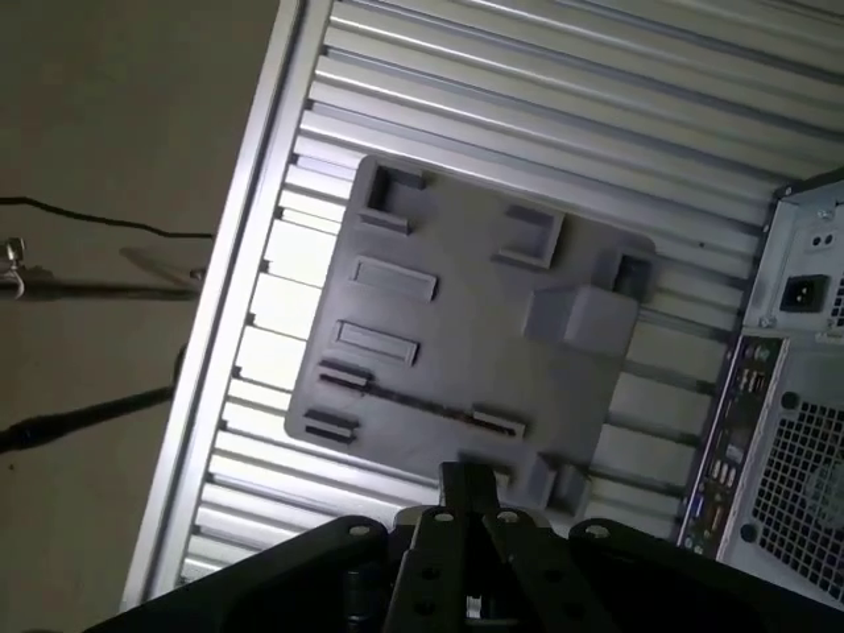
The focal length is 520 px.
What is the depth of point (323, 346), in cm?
36.2
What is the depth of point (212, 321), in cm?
37.0
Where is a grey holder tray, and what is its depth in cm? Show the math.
Pixel: (479, 310)
Edges: (323, 291), (616, 379)
Apparent size = sqrt((616 - 323)^2 + (379 - 291)^2) = 306 px
True size: about 21.5 cm
Depth = focal length * true size / apparent size = 520 * 21.5 / 306 = 36.5 cm
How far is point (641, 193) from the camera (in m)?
0.368
